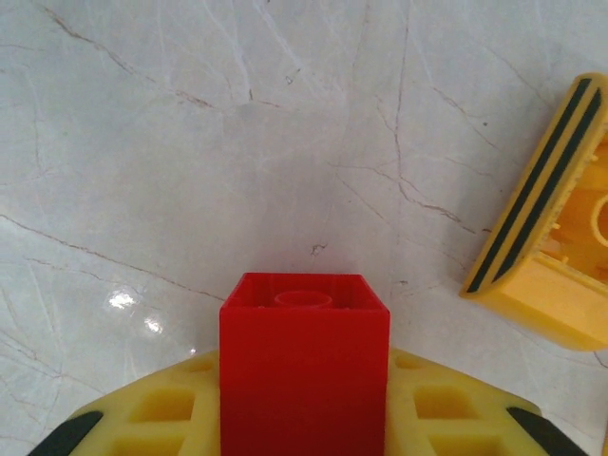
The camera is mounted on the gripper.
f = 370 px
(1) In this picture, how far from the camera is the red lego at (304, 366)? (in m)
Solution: Around 0.064 m.
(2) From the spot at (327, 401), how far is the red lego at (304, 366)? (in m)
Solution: Roughly 0.008 m.
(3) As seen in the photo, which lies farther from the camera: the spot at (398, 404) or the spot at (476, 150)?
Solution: The spot at (476, 150) is more distant.
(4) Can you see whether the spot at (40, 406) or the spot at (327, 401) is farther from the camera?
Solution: The spot at (40, 406).
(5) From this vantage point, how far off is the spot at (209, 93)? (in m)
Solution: It's about 0.099 m away.
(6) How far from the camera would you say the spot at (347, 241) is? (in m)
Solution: 0.102 m.
